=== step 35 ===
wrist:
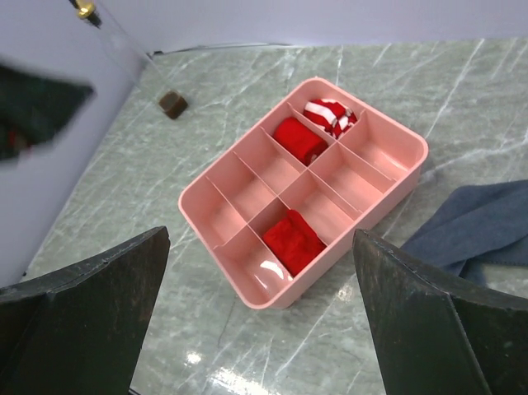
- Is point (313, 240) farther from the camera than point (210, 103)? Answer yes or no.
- no
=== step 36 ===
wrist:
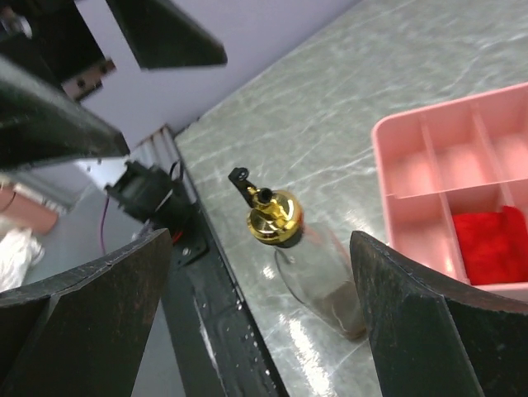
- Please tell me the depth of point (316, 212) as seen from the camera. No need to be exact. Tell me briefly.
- The depth of point (316, 212) is 50 centimeters.
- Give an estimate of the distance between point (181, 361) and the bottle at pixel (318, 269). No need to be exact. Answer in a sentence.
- The estimated distance from the bottle at pixel (318, 269) to point (181, 361) is 32 centimeters.
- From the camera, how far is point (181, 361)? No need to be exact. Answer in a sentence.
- In this image, the depth of point (181, 361) is roughly 46 centimeters.
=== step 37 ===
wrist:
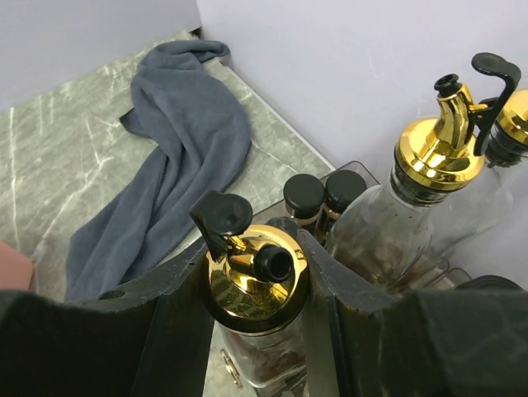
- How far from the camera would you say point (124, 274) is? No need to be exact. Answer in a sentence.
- From the viewpoint of this photo, point (124, 274) is 36 centimeters away.
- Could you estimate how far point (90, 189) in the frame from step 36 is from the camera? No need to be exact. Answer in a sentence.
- The distance from the camera to point (90, 189) in the frame from step 36 is 80 centimeters.
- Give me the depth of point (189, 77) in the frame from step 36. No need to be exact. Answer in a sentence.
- The distance between the camera and point (189, 77) in the frame from step 36 comes out to 74 centimeters.
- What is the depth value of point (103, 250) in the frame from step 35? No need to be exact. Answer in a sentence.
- The estimated depth of point (103, 250) in the frame from step 35 from the camera is 64 centimeters.
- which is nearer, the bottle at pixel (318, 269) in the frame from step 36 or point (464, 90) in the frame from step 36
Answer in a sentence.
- Looking at the bottle at pixel (318, 269) in the frame from step 36 and point (464, 90) in the frame from step 36, what sits nearer the lens is the bottle at pixel (318, 269) in the frame from step 36.
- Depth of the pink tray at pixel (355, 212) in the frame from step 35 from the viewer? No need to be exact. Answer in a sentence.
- The distance from the camera to the pink tray at pixel (355, 212) in the frame from step 35 is 43 centimeters.
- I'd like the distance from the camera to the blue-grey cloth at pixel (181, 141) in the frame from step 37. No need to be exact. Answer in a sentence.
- From the lens, the blue-grey cloth at pixel (181, 141) in the frame from step 37 is about 46 centimeters away.
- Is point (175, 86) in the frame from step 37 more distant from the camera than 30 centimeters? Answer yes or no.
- yes
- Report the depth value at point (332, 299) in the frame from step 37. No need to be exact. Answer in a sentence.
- The distance from the camera to point (332, 299) in the frame from step 37 is 7 centimeters.
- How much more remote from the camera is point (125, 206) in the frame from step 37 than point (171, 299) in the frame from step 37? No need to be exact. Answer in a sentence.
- The camera's distance to point (125, 206) in the frame from step 37 is greater than its distance to point (171, 299) in the frame from step 37 by 34 centimeters.
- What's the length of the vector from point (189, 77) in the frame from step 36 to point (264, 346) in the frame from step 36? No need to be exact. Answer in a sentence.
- In the real scene, point (189, 77) in the frame from step 36 and point (264, 346) in the frame from step 36 are separated by 59 centimeters, point to point.
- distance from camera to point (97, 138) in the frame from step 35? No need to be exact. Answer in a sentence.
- The scene depth at point (97, 138) in the frame from step 35 is 84 centimeters.
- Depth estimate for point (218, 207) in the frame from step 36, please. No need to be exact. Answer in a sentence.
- Seen from the camera, point (218, 207) in the frame from step 36 lies at a depth of 59 centimeters.
